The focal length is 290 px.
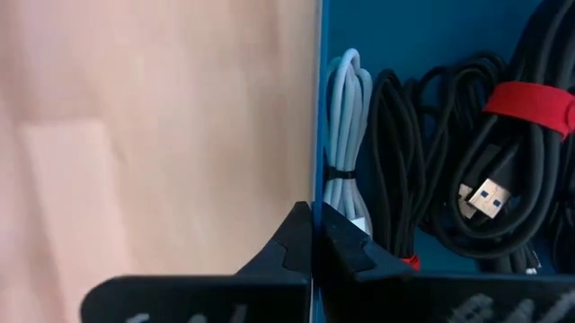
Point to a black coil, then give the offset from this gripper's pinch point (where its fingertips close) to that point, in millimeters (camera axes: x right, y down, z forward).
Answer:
(395,152), offset (39, -23, 22)

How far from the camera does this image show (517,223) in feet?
0.357

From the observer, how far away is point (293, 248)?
0.069 m

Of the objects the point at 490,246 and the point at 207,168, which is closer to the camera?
the point at 490,246

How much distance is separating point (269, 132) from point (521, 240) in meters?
0.114

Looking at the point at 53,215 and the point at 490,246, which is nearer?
the point at 490,246

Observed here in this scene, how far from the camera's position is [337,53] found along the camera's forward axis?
14.0cm

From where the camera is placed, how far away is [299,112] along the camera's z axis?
0.470ft

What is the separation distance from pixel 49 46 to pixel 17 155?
56mm

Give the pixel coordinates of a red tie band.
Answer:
[526, 100]

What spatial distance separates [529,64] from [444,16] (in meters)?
0.045

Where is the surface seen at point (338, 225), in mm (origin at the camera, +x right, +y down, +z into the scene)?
(15, 18, 83)

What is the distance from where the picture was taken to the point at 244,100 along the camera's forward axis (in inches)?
5.58

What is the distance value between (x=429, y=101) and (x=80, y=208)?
18.2cm

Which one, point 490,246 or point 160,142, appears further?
point 160,142

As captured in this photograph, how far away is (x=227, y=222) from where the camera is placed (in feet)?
0.494

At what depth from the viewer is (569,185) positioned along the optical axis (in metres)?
0.128

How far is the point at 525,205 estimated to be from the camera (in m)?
0.108

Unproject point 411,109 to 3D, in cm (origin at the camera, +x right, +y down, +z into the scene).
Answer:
(5.7, -2.4, 13.3)
